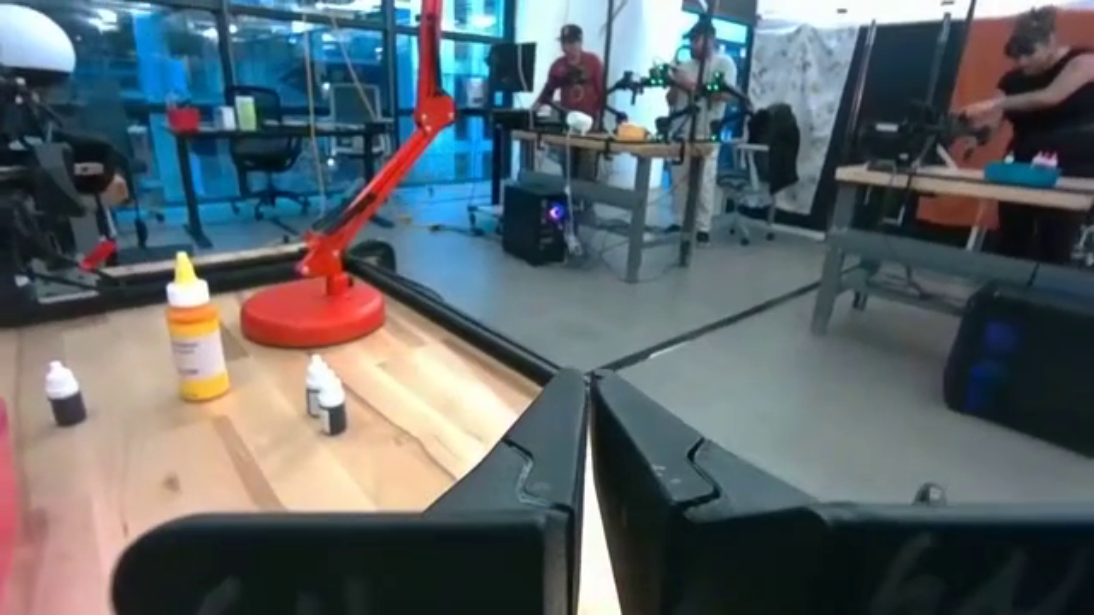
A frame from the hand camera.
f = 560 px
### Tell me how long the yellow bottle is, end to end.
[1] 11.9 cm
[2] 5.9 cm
[1] 11.9 cm

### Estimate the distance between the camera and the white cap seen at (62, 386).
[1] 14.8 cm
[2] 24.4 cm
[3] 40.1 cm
[3] 40.1 cm

